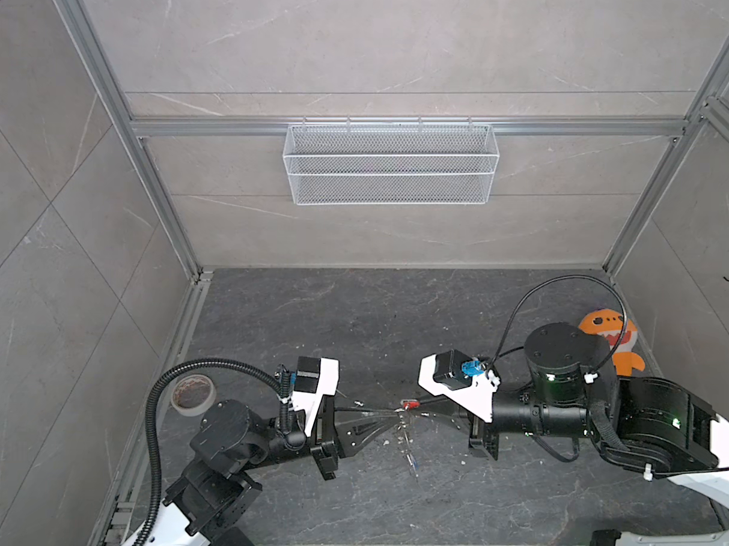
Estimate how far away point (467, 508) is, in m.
0.830
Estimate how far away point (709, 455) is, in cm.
37.9
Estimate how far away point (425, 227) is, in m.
1.157
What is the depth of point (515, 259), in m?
1.237
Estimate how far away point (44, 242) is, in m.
0.723
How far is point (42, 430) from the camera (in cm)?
73.9
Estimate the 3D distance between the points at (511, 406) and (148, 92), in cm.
92.3
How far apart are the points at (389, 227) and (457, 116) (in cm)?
34.0
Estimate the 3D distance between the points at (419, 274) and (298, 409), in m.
0.768
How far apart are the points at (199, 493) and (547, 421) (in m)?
0.396
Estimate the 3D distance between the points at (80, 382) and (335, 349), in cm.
51.2
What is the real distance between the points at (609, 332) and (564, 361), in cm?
69.2
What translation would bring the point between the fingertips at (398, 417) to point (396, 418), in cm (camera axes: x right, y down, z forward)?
-0.2, 0.0, -0.4
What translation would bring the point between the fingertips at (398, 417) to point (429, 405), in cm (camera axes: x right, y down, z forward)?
3.5, -2.5, -4.0
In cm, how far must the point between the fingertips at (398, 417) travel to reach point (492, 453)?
12.3
